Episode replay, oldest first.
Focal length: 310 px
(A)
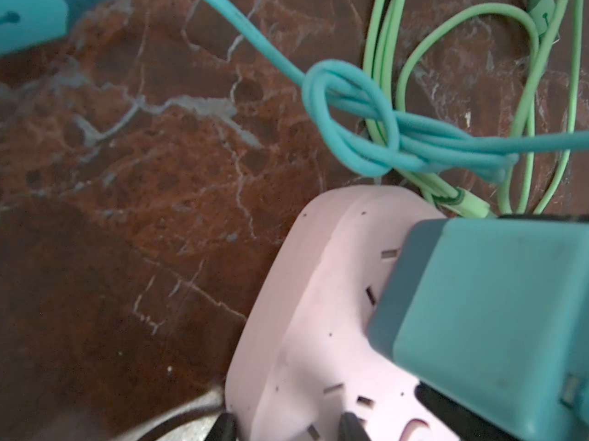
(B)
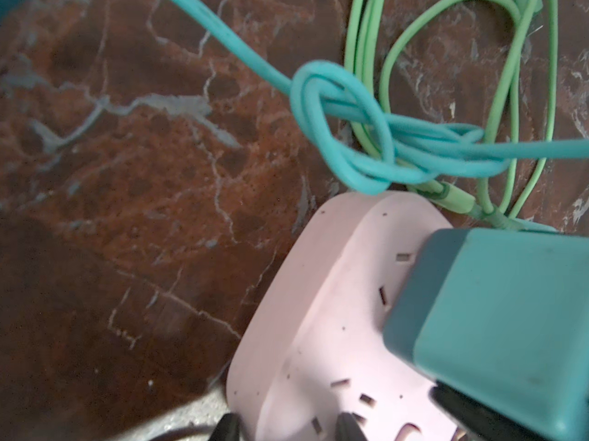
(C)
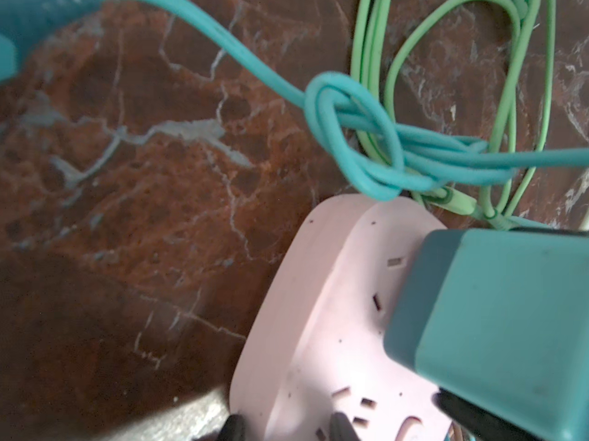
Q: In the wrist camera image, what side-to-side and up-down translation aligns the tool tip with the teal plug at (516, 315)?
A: Right: 0.051 m and up: 0.046 m.
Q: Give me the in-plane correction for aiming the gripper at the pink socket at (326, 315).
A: Right: 0.012 m and up: 0.034 m.
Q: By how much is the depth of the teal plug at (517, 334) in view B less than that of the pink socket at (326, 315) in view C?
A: 0.022 m.
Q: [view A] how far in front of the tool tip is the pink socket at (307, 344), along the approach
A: 0.006 m.
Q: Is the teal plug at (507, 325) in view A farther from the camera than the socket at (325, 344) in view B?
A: No.
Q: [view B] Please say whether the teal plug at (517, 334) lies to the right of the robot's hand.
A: Yes.
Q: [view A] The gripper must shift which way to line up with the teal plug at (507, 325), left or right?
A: Right.
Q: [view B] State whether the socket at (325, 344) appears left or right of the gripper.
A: Right.
